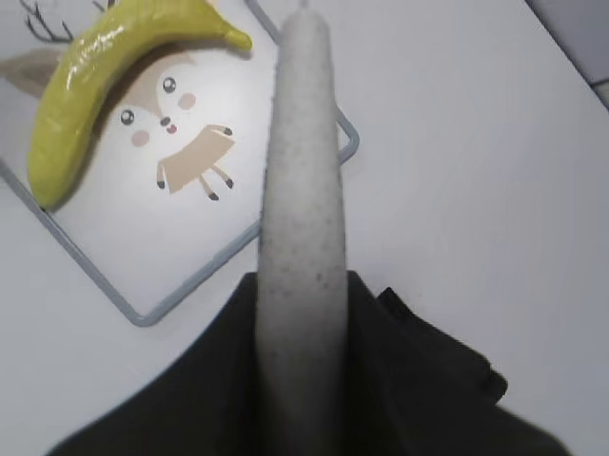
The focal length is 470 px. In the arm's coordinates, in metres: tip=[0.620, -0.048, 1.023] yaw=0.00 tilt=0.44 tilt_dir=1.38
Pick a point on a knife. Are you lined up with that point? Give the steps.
Knife: at (302, 142)
Going straight down, the gripper lands at: (301, 308)
Error right in the picture ≈ -0.003 m
Error up in the picture ≈ 0.040 m
Picture right, in the arm's axes = (cos(yaw), sin(yaw)) = (cos(0.00), sin(0.00)) = (1.000, 0.000)
Picture up, in the arm's axes = (-sin(yaw), cos(yaw)) = (0.000, 1.000)
Move = error right × picture right + error up × picture up = -0.003 × (1.000, 0.000) + 0.040 × (0.000, 1.000) = (-0.003, 0.040) m
New position = tip + move = (0.620, -0.048) + (-0.003, 0.040) = (0.617, -0.008) m
Distance to move = √((-0.003)² + 0.040²) = 0.040 m
Lined up (within 0.02 m)? 0.040 ≥ 0.02, so no
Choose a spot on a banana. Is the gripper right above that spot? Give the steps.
Banana: at (95, 85)
Going straight down, the gripper lands at: (301, 308)
Error right in the picture ≈ -0.115 m
Error up in the picture ≈ 0.109 m
Picture right, in the arm's axes = (cos(yaw), sin(yaw)) = (cos(0.00), sin(0.00)) = (1.000, 0.000)
Picture up, in the arm's axes = (-sin(yaw), cos(yaw)) = (0.000, 1.000)
Move = error right × picture right + error up × picture up = -0.115 × (1.000, 0.000) + 0.109 × (0.000, 1.000) = (-0.115, 0.109) m
New position = tip + move = (0.620, -0.048) + (-0.115, 0.109) = (0.505, 0.061) m
Distance to move = √((-0.115)² + 0.109²) = 0.158 m
Lined up (within 0.02 m)? 0.158 ≥ 0.02, so no
